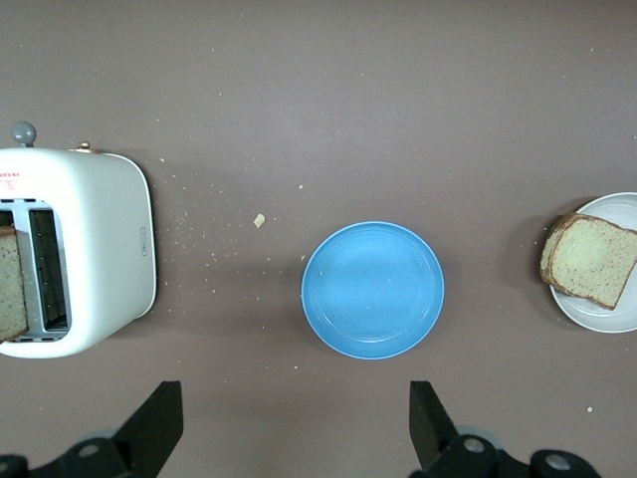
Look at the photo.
- tool tip to the toaster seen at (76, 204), distance please
[millimetres] Roughly is fine. Say it as you would aloud.
- three hundred forty millimetres
- Would lining up on the blue plate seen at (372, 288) mean heading right?
- yep
